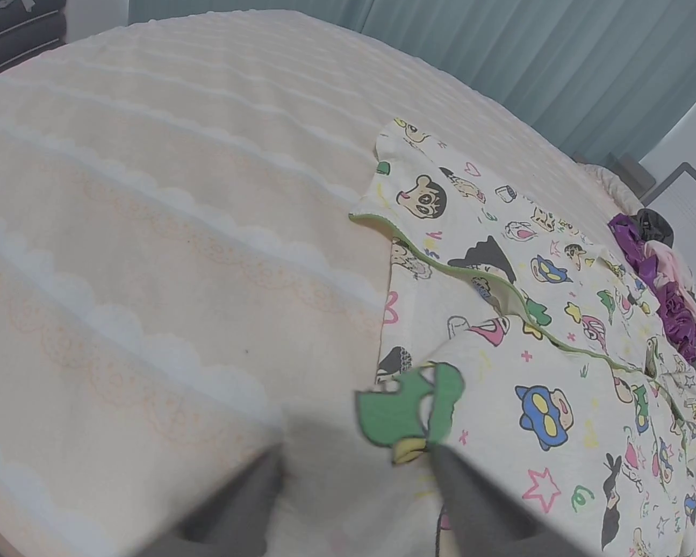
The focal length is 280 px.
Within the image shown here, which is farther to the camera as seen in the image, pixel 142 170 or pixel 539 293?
pixel 539 293

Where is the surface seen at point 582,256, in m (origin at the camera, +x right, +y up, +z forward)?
(0.302, 0.035, 0.294)

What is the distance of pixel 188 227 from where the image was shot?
13.7 centimetres

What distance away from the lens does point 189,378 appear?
95 millimetres

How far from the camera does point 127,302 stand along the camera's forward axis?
0.103 m

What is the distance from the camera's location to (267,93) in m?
0.273

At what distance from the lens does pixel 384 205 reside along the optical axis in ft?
0.657

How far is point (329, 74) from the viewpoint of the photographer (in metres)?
0.386

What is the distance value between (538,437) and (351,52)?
0.784m

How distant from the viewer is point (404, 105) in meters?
0.404

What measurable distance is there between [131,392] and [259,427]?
51 millimetres

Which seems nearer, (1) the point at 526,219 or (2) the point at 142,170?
(2) the point at 142,170

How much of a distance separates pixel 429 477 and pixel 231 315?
0.359 ft

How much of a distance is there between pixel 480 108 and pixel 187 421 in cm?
93.0

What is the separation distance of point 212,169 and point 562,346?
0.912ft

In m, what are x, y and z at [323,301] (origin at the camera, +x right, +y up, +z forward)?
(-0.012, -0.011, 0.138)

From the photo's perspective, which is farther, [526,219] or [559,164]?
[559,164]

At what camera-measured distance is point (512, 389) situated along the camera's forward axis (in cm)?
13.6

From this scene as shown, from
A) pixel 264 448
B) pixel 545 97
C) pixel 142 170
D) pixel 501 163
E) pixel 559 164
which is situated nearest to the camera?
pixel 264 448

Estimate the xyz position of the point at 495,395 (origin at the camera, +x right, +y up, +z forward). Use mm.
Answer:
(79, -61, 130)

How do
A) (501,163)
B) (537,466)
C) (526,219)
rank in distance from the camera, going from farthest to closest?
(501,163) → (526,219) → (537,466)

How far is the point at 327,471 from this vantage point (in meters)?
0.088

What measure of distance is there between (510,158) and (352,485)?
57.5 centimetres
